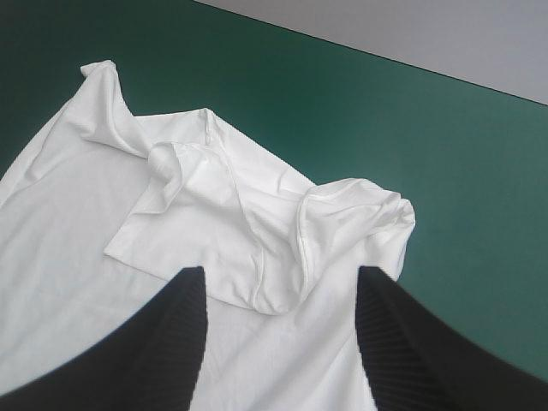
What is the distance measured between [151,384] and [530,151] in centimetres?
58.9

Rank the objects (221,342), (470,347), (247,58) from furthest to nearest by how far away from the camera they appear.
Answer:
(247,58) → (221,342) → (470,347)

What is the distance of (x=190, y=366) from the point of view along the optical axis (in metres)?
0.10

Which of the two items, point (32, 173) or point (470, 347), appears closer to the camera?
point (470, 347)

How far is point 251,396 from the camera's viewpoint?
42.4 cm

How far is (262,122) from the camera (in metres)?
0.60

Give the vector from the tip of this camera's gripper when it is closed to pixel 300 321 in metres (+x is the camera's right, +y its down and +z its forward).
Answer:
(0.029, 0.114, 0.335)

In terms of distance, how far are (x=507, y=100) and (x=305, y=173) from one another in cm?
29.9

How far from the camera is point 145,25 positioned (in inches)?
28.16

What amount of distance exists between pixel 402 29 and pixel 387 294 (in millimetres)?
627

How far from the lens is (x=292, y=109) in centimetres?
60.4

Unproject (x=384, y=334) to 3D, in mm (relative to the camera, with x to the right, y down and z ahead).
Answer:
(25, 33, 95)

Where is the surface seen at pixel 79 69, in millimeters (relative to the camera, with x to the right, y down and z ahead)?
(-306, -183, 674)

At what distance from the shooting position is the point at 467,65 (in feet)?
2.05

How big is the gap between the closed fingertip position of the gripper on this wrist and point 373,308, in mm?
31

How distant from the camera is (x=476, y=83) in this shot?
624 millimetres

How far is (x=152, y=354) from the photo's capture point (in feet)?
0.25

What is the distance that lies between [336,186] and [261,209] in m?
0.10

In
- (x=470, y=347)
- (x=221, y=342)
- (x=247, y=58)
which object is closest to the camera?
(x=470, y=347)

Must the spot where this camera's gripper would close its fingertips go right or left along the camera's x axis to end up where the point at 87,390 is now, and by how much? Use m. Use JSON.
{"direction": "left", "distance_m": 0.029}

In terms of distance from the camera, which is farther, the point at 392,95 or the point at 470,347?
the point at 392,95

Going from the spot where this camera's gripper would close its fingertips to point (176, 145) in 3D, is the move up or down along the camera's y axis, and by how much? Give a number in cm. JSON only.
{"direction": "up", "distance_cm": 8.3}

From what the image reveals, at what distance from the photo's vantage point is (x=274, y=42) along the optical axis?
67.5 centimetres

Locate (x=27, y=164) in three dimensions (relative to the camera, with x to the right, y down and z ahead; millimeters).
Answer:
(-336, -28, 585)

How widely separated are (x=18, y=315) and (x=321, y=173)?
0.39m

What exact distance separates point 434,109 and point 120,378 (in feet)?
1.94

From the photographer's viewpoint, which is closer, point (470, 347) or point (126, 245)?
point (470, 347)
